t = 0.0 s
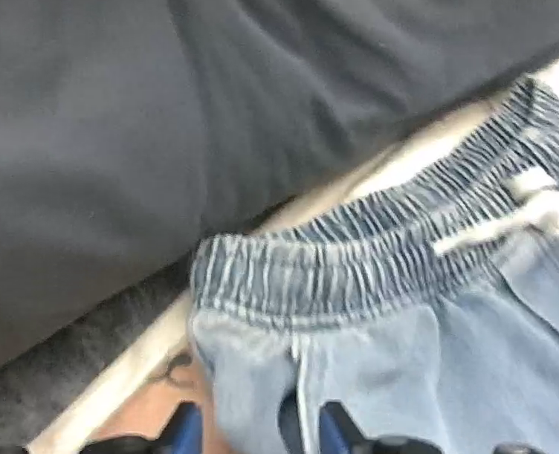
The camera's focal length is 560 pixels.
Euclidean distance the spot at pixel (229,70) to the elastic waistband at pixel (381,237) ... 13 cm
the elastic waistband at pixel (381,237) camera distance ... 30 cm
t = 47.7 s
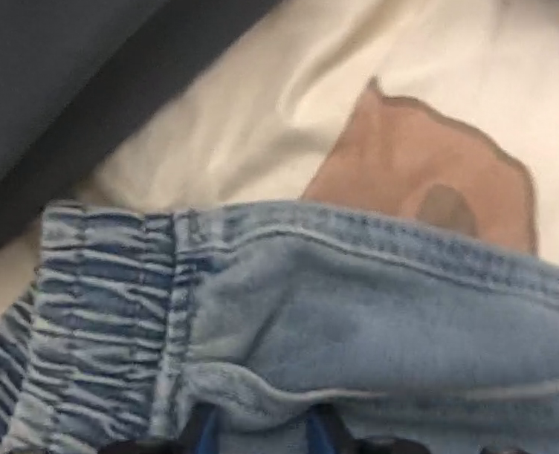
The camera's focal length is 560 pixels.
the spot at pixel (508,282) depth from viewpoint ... 13 cm
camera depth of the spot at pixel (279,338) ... 14 cm
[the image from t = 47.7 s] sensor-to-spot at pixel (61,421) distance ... 13 cm
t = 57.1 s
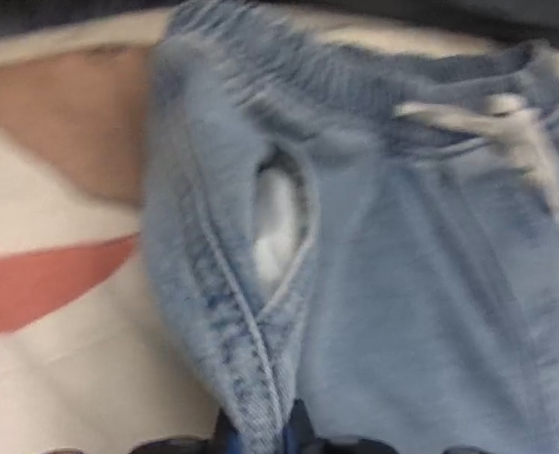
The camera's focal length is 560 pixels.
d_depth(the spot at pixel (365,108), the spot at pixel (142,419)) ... 10 cm
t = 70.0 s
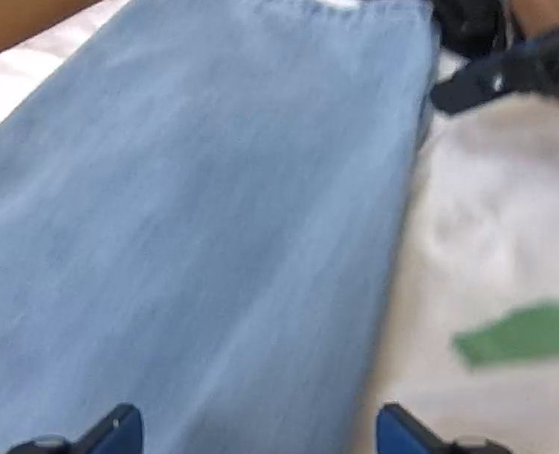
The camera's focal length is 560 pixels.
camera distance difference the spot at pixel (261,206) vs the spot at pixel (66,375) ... 6 cm
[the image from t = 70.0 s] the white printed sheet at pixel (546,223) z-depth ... 26 cm
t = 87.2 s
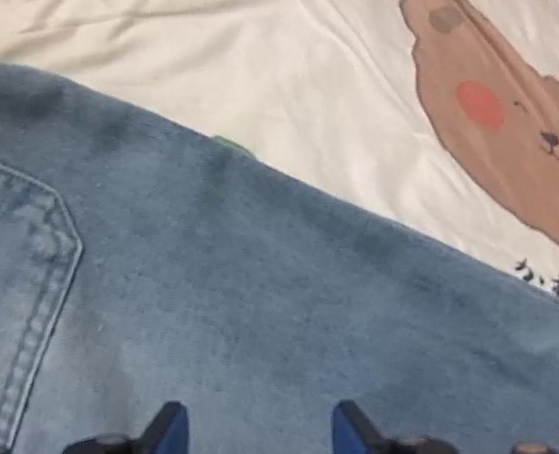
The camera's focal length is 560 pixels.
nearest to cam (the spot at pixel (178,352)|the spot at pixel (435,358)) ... the spot at pixel (178,352)
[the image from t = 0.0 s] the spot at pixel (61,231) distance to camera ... 19 cm
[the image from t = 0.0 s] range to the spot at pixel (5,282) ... 19 cm
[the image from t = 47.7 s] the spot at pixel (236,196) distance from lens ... 16 cm
